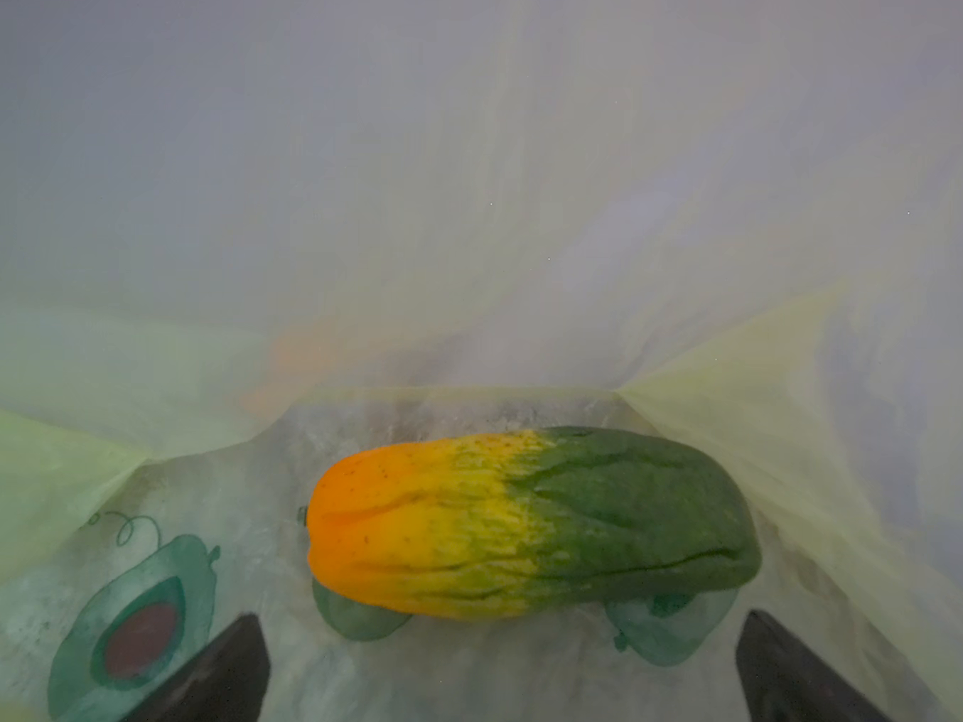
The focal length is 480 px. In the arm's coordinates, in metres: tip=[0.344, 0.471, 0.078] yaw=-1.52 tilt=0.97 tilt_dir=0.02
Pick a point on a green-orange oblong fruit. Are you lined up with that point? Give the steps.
Green-orange oblong fruit: pixel (529, 520)
Going straight down, the gripper lands at: (485, 642)
Offset right in the picture ≈ 0.009 m
Offset up in the picture ≈ 0.026 m
Picture right, in the arm's axes = (cos(yaw), sin(yaw)) = (cos(-1.52), sin(-1.52)) = (0.051, -0.999)
Picture up, in the arm's axes = (-sin(yaw), cos(yaw)) = (0.999, 0.051)
Move = offset right * picture right + offset up * picture up = 0.009 * (0.051, -0.999) + 0.026 * (0.999, 0.051) = (0.026, -0.008) m
Target = tip + move = (0.344, 0.471) + (0.026, -0.008) = (0.370, 0.463) m
Length of the move = sqrt(0.026^2 + (-0.008)^2) = 0.027 m
Lined up (within 0.02 m)? 0.027 >= 0.02, so no
